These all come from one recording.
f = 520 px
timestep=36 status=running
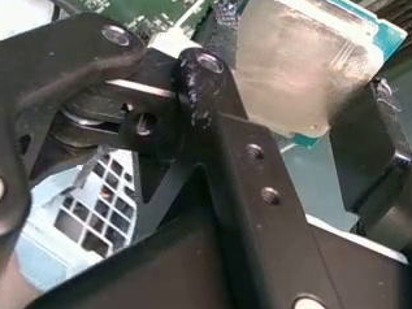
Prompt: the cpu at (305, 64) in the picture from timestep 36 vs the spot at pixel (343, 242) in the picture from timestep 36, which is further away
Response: cpu at (305, 64) in the picture from timestep 36

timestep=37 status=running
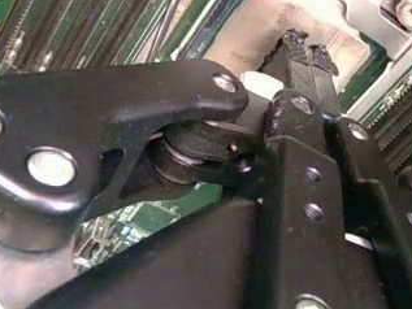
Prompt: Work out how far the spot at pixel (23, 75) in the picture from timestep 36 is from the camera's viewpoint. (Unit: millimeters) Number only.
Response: 84

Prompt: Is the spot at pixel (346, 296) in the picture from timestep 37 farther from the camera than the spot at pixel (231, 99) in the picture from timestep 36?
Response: No.

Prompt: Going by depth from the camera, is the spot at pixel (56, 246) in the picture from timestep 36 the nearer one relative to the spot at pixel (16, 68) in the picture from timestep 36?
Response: No.

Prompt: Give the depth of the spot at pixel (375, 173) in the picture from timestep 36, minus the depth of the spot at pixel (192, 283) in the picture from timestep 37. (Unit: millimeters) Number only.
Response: 56

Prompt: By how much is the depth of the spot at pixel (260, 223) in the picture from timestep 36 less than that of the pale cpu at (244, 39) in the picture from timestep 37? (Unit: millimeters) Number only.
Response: 82

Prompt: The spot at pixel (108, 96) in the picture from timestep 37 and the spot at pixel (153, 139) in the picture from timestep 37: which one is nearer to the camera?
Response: spot at pixel (108, 96) in the picture from timestep 37

